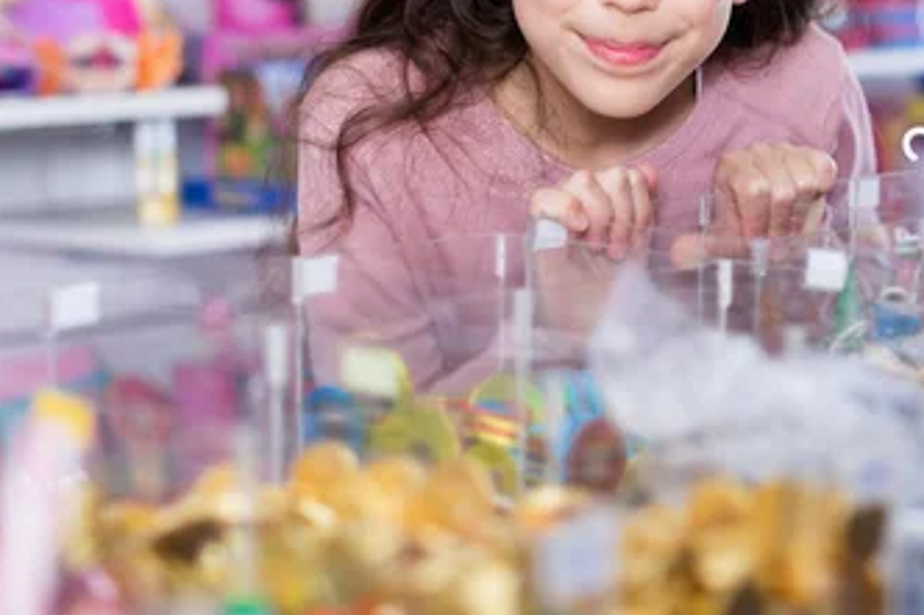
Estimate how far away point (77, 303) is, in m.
0.981
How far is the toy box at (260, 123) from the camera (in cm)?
276.8
